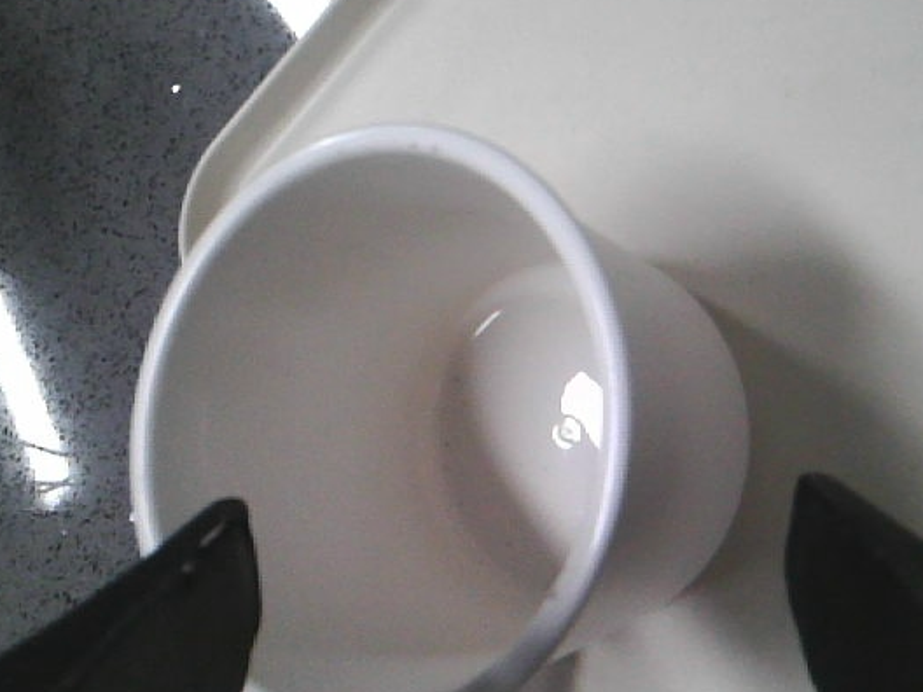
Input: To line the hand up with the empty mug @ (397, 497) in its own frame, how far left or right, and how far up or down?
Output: Go 0.031 m to the left and 0.040 m down.
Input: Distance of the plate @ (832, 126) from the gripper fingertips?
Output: Looks like 0.126 m.
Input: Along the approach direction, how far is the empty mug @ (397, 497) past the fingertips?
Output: The empty mug: 0.076 m.
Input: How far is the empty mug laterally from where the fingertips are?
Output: Just about 0.031 m to the left.
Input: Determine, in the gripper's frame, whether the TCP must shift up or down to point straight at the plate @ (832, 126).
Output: For pointing at the plate @ (832, 126), the required vertical shift in the gripper frame is up.
